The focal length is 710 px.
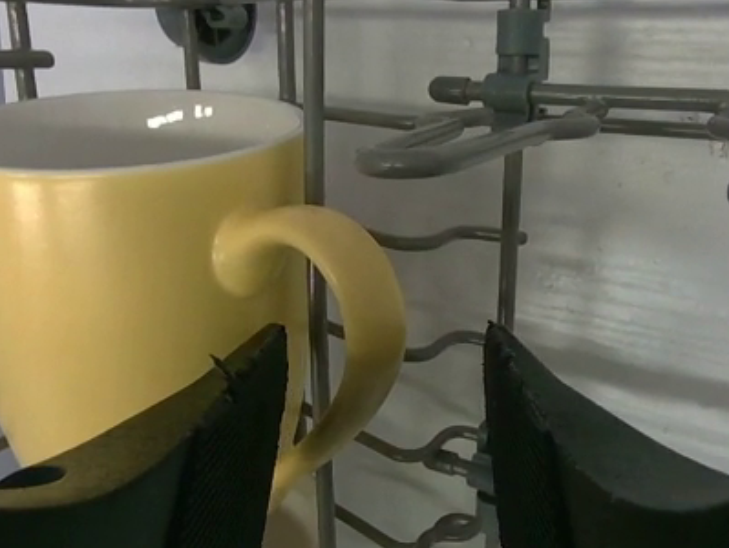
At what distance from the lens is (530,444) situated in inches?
3.91

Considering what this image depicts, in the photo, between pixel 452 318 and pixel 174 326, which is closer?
pixel 174 326

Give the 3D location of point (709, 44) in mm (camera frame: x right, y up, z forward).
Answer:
(87, 58, 172)

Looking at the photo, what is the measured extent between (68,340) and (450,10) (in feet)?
0.459

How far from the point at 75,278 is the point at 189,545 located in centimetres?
6.4

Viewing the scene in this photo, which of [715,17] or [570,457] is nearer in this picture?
[570,457]

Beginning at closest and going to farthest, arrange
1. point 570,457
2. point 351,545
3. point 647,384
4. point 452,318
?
point 570,457
point 647,384
point 452,318
point 351,545

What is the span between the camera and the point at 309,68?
0.458 ft

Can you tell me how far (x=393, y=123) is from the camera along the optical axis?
22.4 centimetres

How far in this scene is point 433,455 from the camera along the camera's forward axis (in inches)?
7.82

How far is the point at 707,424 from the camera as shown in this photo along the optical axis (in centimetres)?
19.5

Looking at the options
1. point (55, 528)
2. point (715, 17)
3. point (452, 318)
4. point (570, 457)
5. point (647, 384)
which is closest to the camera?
point (55, 528)

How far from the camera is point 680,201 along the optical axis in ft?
0.607

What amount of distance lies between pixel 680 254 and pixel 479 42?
84mm

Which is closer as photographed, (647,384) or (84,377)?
(84,377)

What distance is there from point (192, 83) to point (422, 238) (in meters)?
0.085

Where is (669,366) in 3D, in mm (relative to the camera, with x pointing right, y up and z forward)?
(87, -26, 197)

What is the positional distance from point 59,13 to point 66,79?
0.089 ft

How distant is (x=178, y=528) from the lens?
8.3cm

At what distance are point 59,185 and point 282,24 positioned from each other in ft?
0.284

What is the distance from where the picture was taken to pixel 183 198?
0.430 ft

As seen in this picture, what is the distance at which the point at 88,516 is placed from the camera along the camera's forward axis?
0.206 feet

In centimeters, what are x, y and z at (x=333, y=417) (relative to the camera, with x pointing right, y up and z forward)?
(-0.6, -2.7, 13.6)
